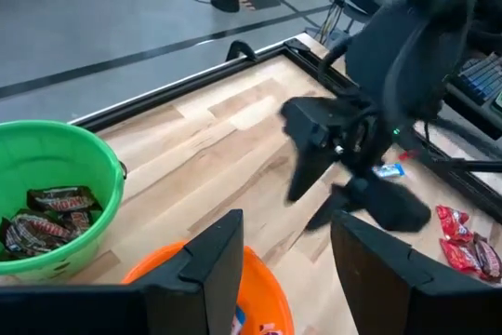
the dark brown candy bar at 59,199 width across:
3.0 centimeters
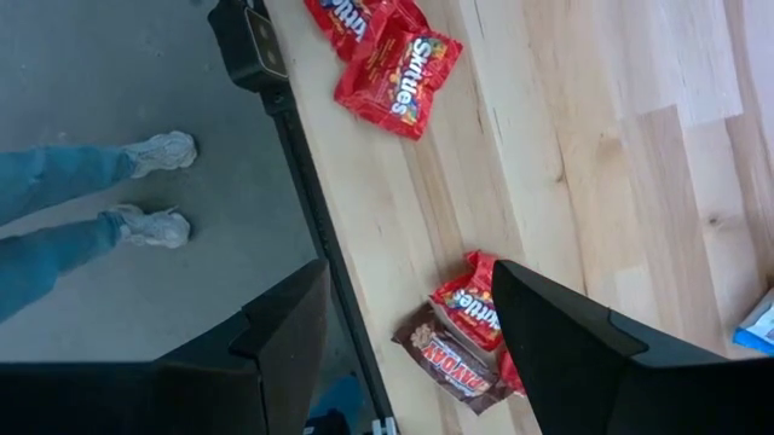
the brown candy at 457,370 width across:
3.5 centimeters
